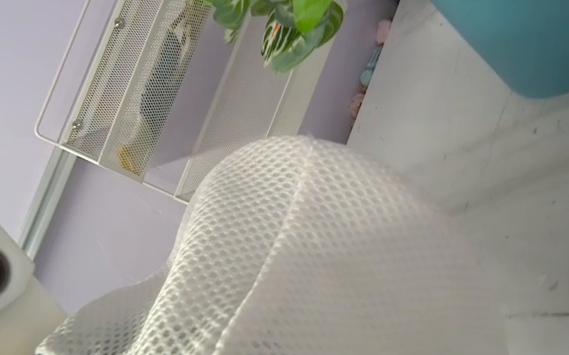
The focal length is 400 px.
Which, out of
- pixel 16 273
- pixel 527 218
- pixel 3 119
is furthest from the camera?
pixel 3 119

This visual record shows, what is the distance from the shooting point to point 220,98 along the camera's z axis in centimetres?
60.6

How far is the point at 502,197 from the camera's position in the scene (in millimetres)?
434

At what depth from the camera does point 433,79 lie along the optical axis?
587 mm

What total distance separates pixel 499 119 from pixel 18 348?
486mm

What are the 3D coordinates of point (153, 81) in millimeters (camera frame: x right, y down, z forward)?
(-147, -97, 438)

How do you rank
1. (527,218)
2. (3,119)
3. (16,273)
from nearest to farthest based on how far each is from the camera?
(16,273), (527,218), (3,119)

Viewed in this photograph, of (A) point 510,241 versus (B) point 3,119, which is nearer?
(A) point 510,241

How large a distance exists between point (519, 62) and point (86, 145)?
0.488m

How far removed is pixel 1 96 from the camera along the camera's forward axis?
0.484 m

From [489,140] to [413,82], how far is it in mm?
175

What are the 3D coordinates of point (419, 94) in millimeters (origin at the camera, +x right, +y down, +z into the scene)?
(182, -103, 597)

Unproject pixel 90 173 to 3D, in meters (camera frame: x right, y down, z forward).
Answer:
(-0.278, -0.005, 0.544)

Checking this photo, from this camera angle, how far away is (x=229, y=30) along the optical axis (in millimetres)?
362

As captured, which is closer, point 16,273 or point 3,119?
point 16,273

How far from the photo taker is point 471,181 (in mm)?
470

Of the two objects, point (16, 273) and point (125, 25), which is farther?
point (125, 25)

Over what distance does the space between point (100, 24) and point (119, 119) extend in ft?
0.652

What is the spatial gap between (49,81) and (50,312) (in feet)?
1.437

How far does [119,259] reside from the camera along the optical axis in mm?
569

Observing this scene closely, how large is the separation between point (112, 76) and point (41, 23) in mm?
107

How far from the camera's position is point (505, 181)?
0.438m

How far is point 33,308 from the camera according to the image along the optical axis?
0.160m
